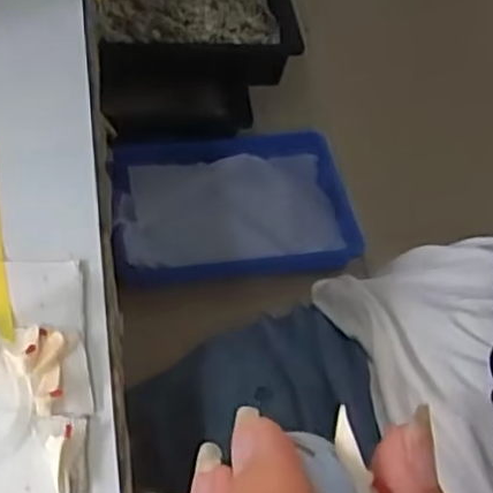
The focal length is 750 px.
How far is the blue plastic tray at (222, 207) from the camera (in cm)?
116.7
